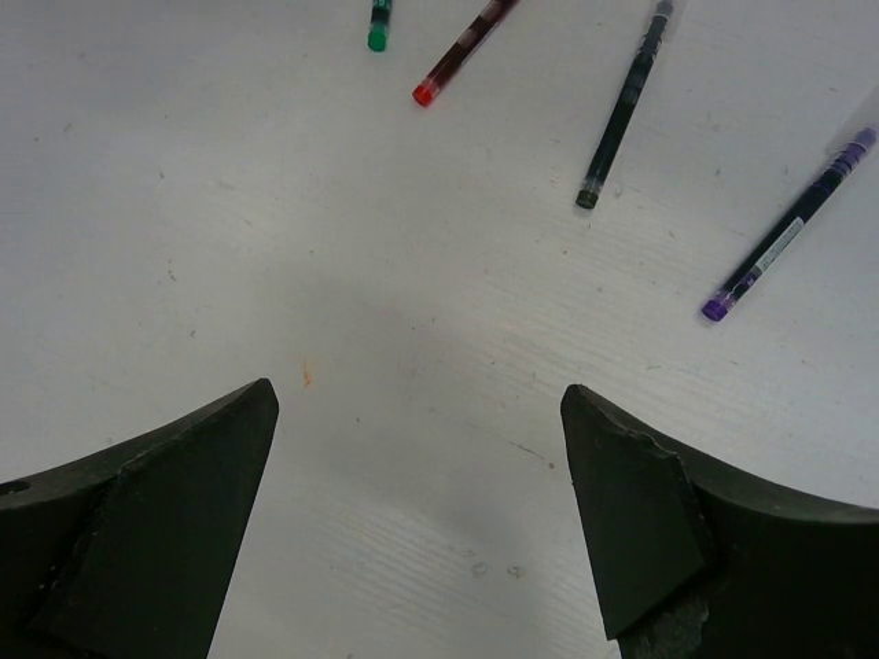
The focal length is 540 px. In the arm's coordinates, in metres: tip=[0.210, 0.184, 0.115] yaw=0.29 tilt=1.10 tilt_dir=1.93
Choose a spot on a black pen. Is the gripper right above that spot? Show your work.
Black pen: at (636, 78)
Going straight down, the gripper lands at: (453, 420)
Offset right in the picture ~ 0.088 m
Offset up in the picture ~ 0.161 m
Picture right, in the arm's axes = (cos(yaw), sin(yaw)) = (cos(0.29), sin(0.29)) = (0.958, 0.286)
Picture up, in the arm's axes = (-sin(yaw), cos(yaw)) = (-0.286, 0.958)
Move = offset right * picture right + offset up * picture up = 0.088 * (0.958, 0.286) + 0.161 * (-0.286, 0.958) = (0.038, 0.179) m
Goal = tip + move = (0.210, 0.184) + (0.038, 0.179) = (0.248, 0.363) m
Length of the move = sqrt(0.038**2 + 0.179**2) = 0.183 m
Lined up (within 0.02 m)? 0.183 >= 0.02, so no
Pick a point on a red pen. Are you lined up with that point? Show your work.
Red pen: at (469, 47)
Going straight down, the gripper lands at: (453, 420)
Offset right in the picture ~ 0.008 m
Offset up in the picture ~ 0.184 m
Picture right, in the arm's axes = (cos(yaw), sin(yaw)) = (cos(0.29), sin(0.29)) = (0.958, 0.286)
Picture up, in the arm's axes = (-sin(yaw), cos(yaw)) = (-0.286, 0.958)
Move = offset right * picture right + offset up * picture up = 0.008 * (0.958, 0.286) + 0.184 * (-0.286, 0.958) = (-0.045, 0.179) m
Goal = tip + move = (0.210, 0.184) + (-0.045, 0.179) = (0.165, 0.363) m
Length of the move = sqrt((-0.045)**2 + 0.179**2) = 0.185 m
Lined up (within 0.02 m)? 0.185 >= 0.02, so no
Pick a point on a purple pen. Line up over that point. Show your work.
Purple pen: at (758, 261)
Going straight down, the gripper lands at: (453, 420)
Offset right in the picture ~ 0.135 m
Offset up in the picture ~ 0.068 m
Picture right, in the arm's axes = (cos(yaw), sin(yaw)) = (cos(0.29), sin(0.29)) = (0.958, 0.286)
Picture up, in the arm's axes = (-sin(yaw), cos(yaw)) = (-0.286, 0.958)
Move = offset right * picture right + offset up * picture up = 0.135 * (0.958, 0.286) + 0.068 * (-0.286, 0.958) = (0.110, 0.104) m
Goal = tip + move = (0.210, 0.184) + (0.110, 0.104) = (0.320, 0.288) m
Length of the move = sqrt(0.110**2 + 0.104**2) = 0.151 m
Lined up to begin with (within 0.02 m)? 0.151 >= 0.02, so no
